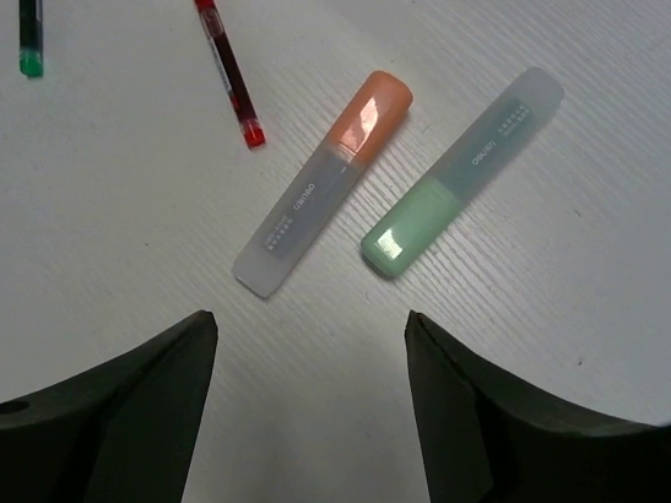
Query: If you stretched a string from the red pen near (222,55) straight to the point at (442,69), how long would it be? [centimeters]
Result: About 10.9 centimeters.
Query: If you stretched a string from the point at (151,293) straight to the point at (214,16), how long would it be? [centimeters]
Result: About 14.4 centimeters.
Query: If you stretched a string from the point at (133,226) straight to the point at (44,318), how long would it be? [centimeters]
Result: About 6.5 centimeters.
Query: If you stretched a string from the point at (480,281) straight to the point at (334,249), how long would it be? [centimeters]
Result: About 7.0 centimeters.
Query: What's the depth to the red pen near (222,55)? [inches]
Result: 9.6 inches or so.
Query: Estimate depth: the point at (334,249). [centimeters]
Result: The depth is 23.1 centimeters.
